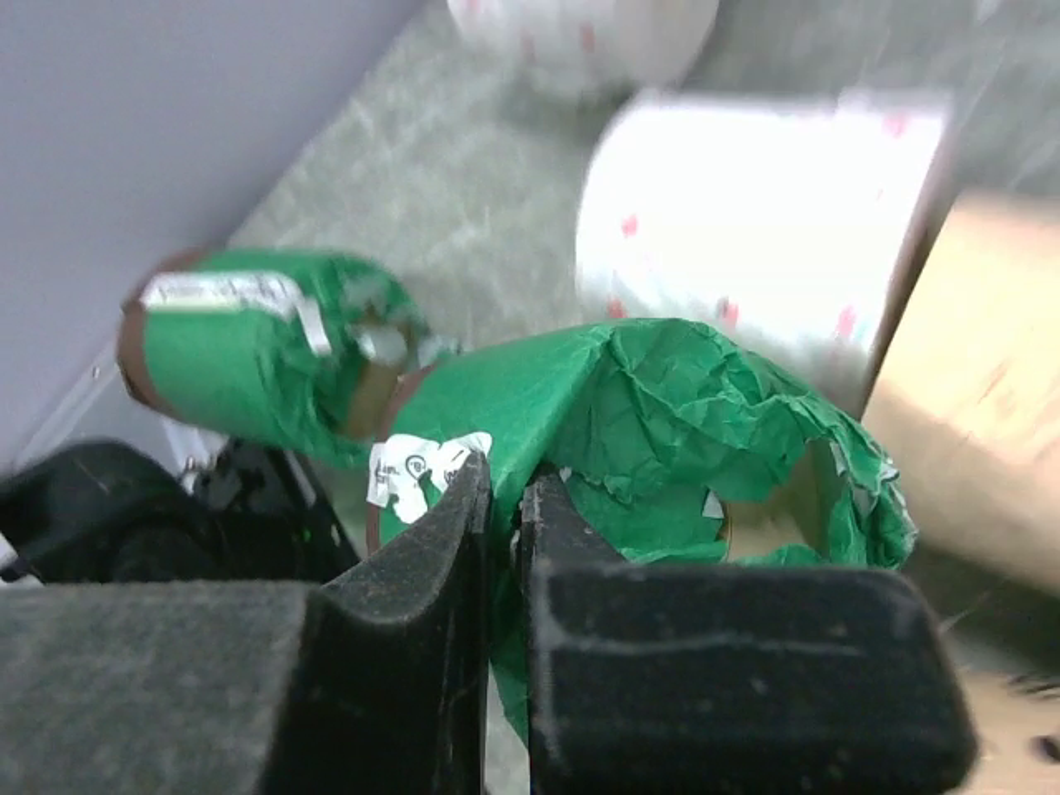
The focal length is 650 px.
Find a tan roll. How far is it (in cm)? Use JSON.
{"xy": [966, 396], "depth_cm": 17.8}
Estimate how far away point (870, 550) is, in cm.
15.8
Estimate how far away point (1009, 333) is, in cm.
17.4
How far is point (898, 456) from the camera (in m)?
0.191
